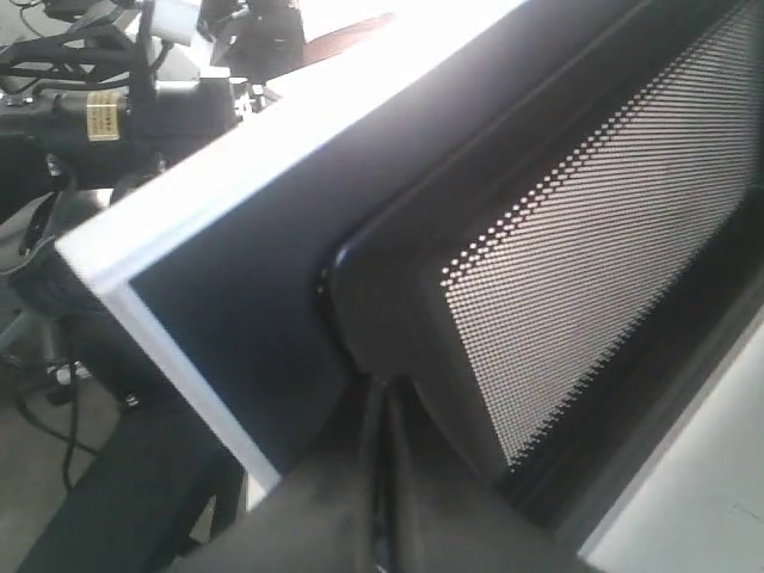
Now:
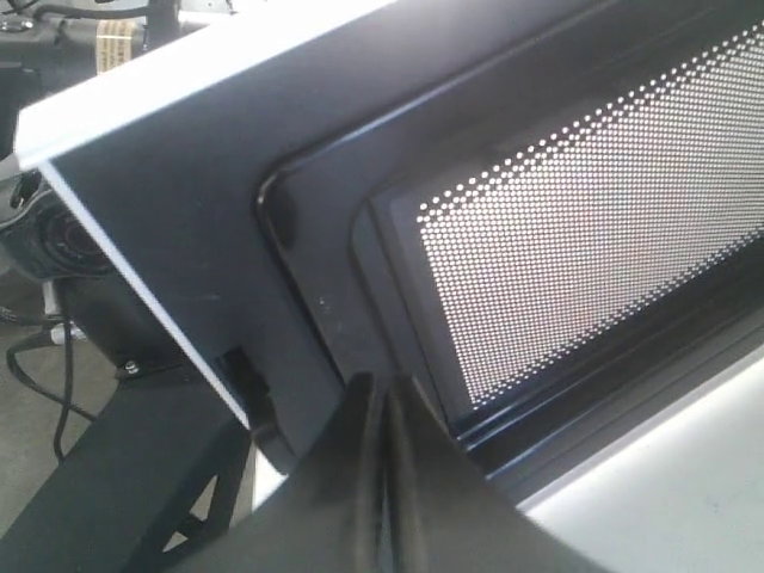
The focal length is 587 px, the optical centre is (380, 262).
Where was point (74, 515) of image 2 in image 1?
[83, 539]
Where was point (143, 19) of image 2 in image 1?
[125, 89]
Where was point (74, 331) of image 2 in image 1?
[79, 370]
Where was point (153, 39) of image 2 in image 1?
[135, 105]
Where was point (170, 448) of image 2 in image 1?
[169, 471]
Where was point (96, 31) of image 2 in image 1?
[86, 101]
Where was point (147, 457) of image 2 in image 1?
[148, 482]
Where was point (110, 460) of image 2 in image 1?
[114, 487]
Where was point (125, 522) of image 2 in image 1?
[130, 541]
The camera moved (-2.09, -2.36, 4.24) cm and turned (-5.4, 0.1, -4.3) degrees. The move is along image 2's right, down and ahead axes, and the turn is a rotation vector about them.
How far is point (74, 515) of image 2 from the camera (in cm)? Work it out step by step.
Same point in image 1: (83, 539)
Lens distortion: small
Without the rotation = (83, 539) rotated by (5.4, -0.1, 4.3) degrees = (75, 452)
Parallax in y = 452 − 515 = -63 px
Pixels from centre = 452 − 262 = 190 px
Depth = (focal length × move down − pixels from centre × move ahead) / parallax = (587 × (-2.36) − 190 × 4.24) / (-63) = (-1385.32 − 805.6) / (-63) = -2190.92 / (-63) = 34.8 cm
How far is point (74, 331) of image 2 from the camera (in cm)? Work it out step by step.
Same point in image 1: (79, 370)
Lens distortion: small
Without the rotation = (79, 370) rotated by (5.4, -0.1, 4.3) degrees = (76, 291)
Parallax in y = 291 − 331 = -40 px
Pixels from centre = 291 − 262 = 29 px
Depth = (focal length × move down − pixels from centre × move ahead) / parallax = (587 × (-2.36) − 29 × 4.24) / (-40) = (-1385.32 − 122.96) / (-40) = -1508.28 / (-40) = 37.7 cm
